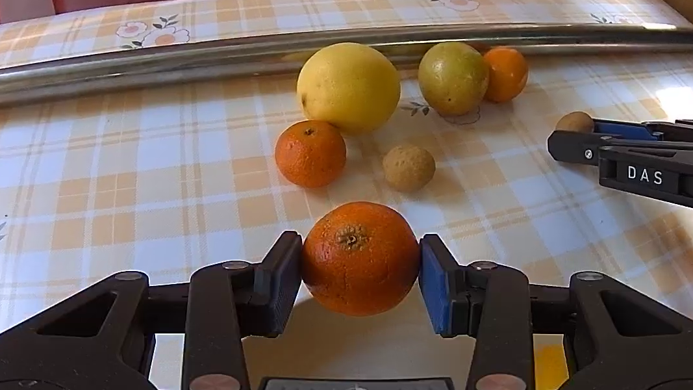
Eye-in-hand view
[request] Under the rule 'ignore the yellow fruit at pixel (346, 86) unless it is the nearer of it and the large orange at pixel (360, 256) to the lens', is the yellow fruit at pixel (346, 86) ignored?
A: yes
B: no
[reply] A: yes
[request] Does the large orange at pixel (360, 256) fail to be farther from the lens than the small brown round fruit at pixel (407, 165)?
A: yes
B: no
[reply] A: yes
[request] Which item needs a wide doorway for the arm to carry it through, the small brown round fruit at pixel (407, 165) or the yellow fruit at pixel (346, 86)?
A: the small brown round fruit
B: the yellow fruit
[reply] B: the yellow fruit
